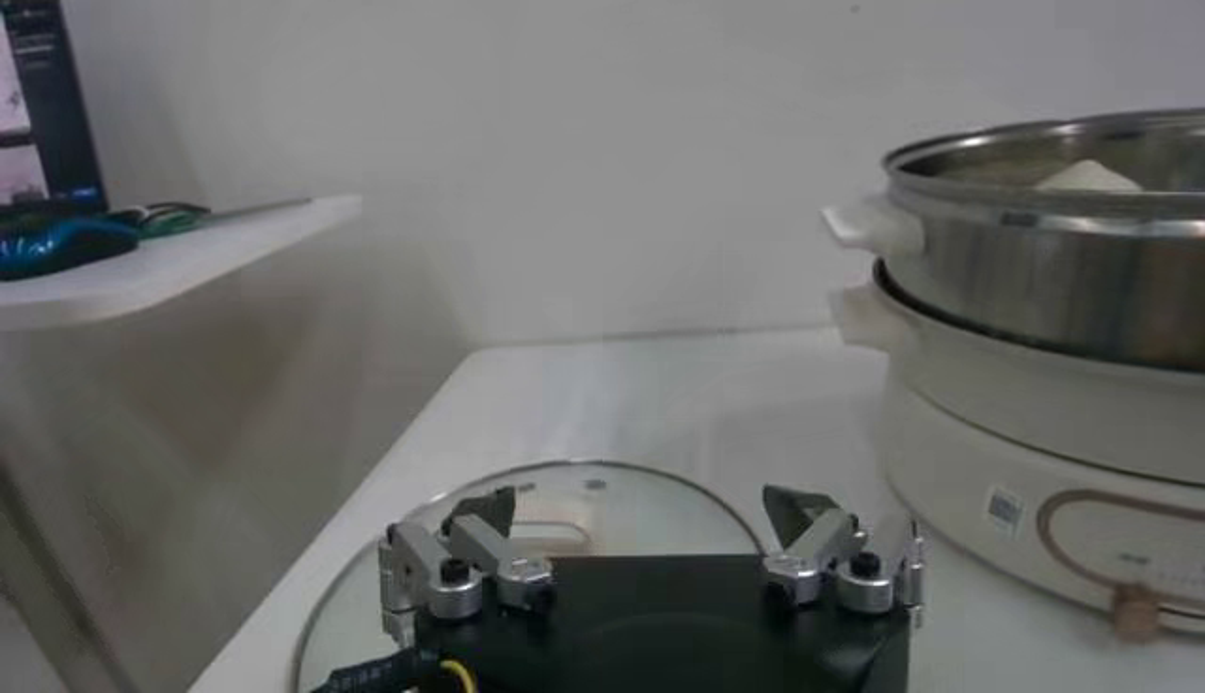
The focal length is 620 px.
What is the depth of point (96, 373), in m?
0.877
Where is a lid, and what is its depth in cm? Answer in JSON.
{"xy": [612, 526], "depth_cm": 42.9}
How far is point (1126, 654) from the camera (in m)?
0.301
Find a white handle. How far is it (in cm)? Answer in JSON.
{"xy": [868, 225], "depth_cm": 34.9}
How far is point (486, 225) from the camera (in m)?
0.718
